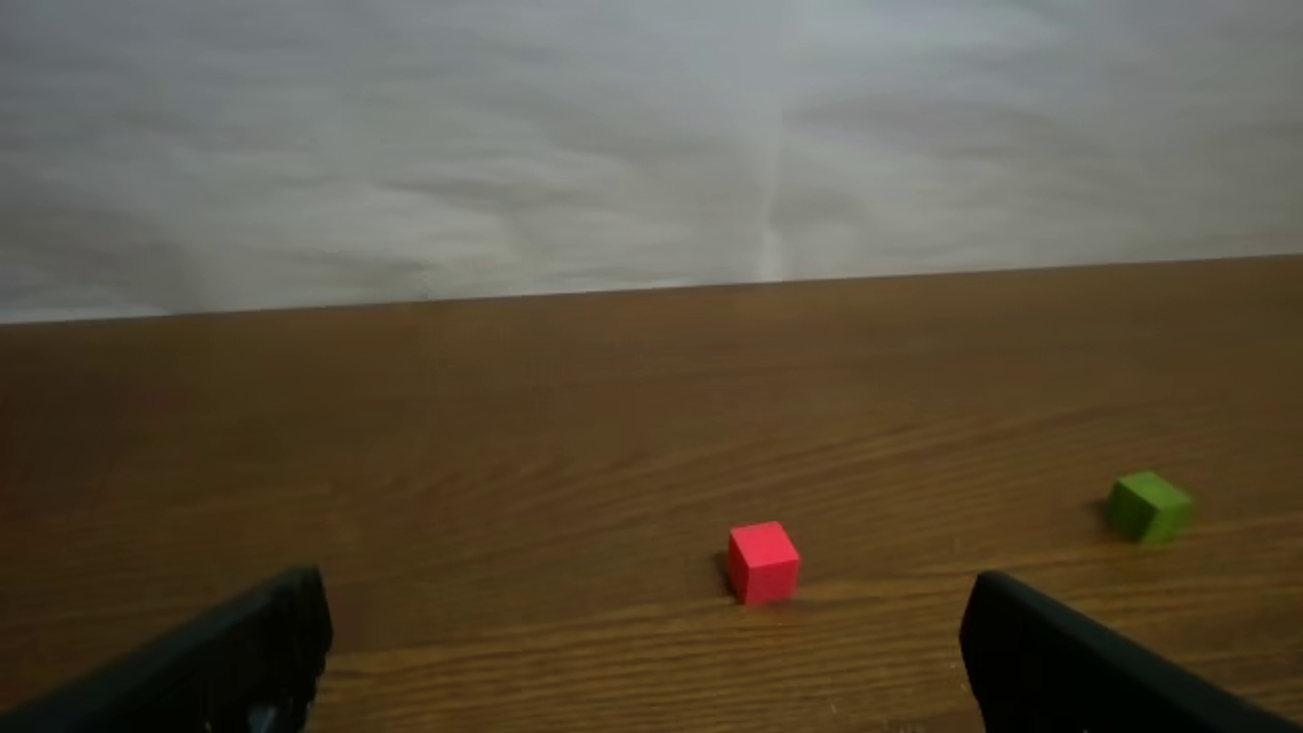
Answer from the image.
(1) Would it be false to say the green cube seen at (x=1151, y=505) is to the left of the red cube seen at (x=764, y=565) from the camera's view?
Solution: yes
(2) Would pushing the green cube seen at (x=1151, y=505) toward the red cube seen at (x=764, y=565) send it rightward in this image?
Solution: no
